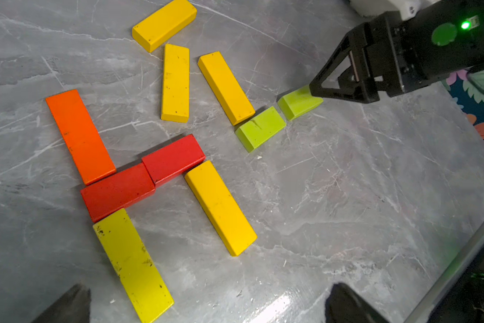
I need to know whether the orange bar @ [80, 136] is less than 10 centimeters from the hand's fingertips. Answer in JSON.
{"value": false}

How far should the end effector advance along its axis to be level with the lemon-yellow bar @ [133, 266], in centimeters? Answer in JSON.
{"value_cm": 8.5}

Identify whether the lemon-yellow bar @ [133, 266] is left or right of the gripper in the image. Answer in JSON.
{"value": "left"}

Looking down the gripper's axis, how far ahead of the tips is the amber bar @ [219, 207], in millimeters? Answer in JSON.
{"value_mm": 138}

